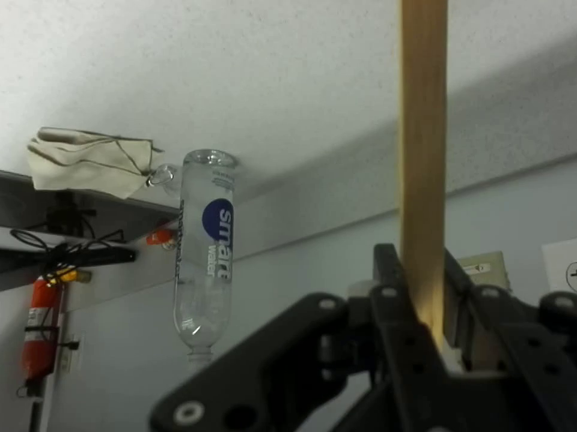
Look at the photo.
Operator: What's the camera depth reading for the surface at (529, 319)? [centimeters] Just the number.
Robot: 10.7
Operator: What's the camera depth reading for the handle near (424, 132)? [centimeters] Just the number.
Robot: 12.7
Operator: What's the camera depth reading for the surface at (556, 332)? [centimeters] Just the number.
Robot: 10.9
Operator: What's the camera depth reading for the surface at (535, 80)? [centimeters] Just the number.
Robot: 43.9
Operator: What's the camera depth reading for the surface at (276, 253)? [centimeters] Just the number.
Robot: 72.0
